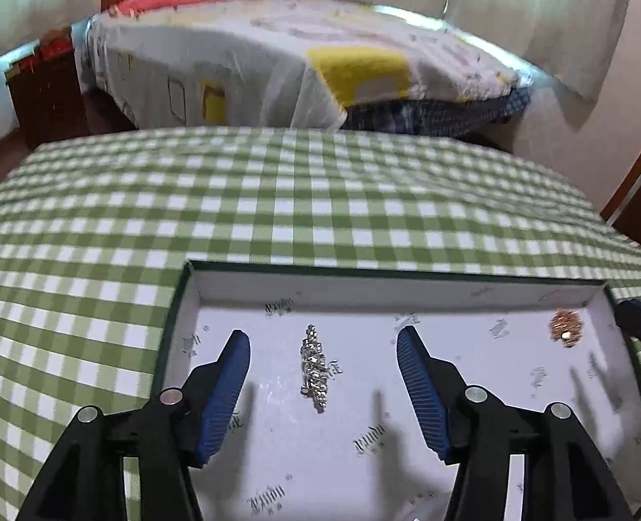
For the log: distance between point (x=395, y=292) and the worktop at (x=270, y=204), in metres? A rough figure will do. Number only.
0.12

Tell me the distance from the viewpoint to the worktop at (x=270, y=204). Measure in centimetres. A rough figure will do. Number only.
23

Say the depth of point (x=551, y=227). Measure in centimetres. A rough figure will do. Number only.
26

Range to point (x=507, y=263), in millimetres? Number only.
229

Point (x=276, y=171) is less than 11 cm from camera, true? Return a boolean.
false

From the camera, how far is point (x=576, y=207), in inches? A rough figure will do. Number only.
14

